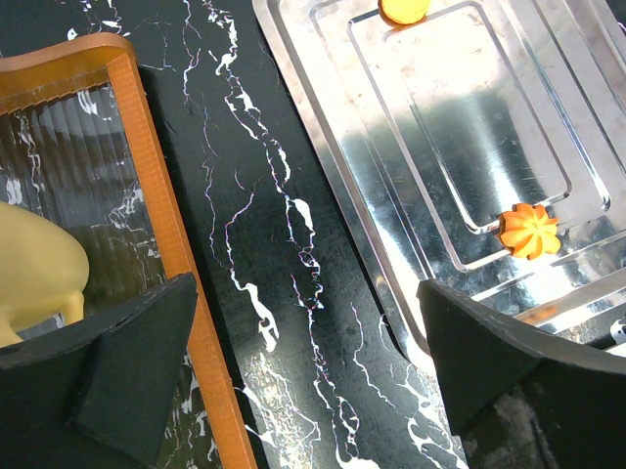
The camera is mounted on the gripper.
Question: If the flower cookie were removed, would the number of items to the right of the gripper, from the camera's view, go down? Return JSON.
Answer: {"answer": "yes"}

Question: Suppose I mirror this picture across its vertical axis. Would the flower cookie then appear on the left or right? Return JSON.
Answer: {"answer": "left"}

